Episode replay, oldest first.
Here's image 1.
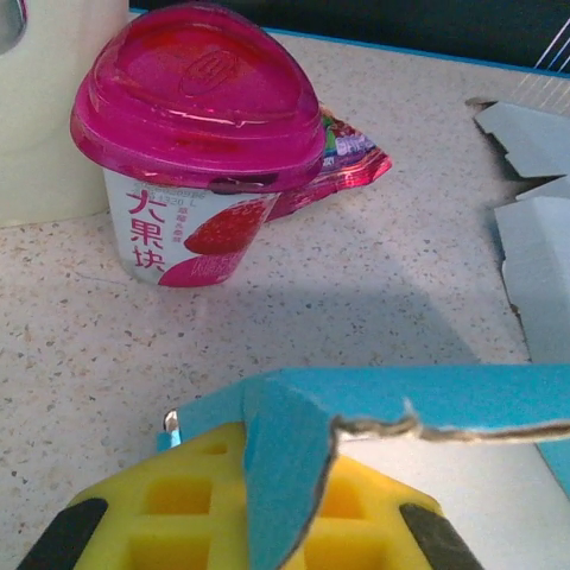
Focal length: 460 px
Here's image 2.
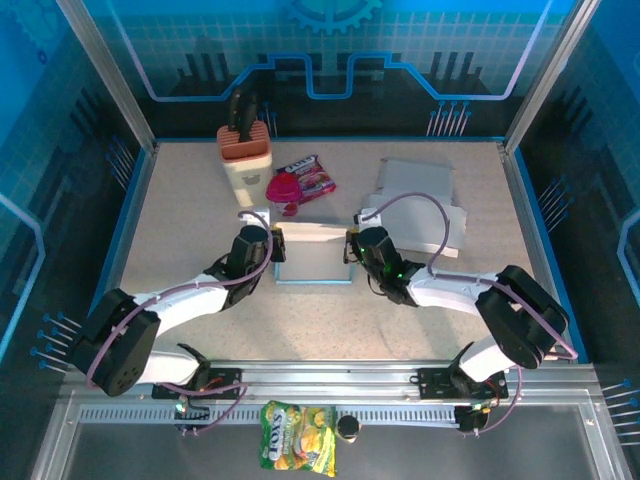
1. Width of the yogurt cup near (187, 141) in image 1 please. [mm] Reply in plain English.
The physical width of the yogurt cup near (187, 141) in image 1 comes out to 94 mm.
